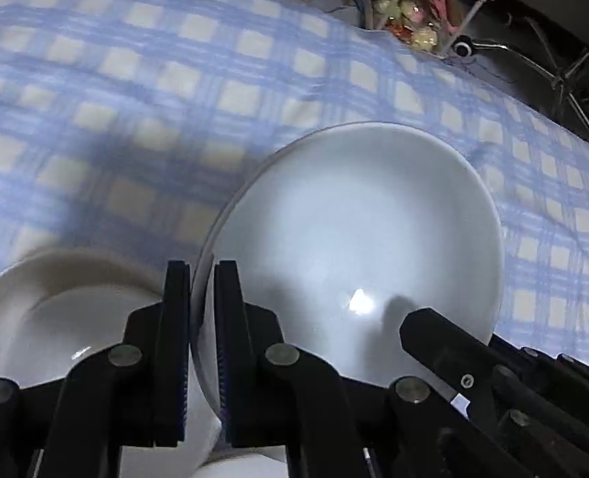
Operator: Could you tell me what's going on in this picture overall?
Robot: A dark gripper reaches in from the bottom of the view, with one of its fingers over the near rim of a shiny dish. Other pale, rounded dishes sit close by, all on or near a cloth-covered surface. Some cluttered items are partly visible beyond the cloth at the top.
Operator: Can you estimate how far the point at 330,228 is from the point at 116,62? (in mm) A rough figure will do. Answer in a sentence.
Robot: The distance of the point at 116,62 from the point at 330,228 is about 237 mm.
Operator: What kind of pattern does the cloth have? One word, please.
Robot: Checked
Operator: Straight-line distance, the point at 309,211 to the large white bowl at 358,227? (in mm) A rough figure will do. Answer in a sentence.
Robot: The real-world distance between the point at 309,211 and the large white bowl at 358,227 is approximately 22 mm.
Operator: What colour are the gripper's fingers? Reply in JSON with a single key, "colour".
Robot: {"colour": "black"}
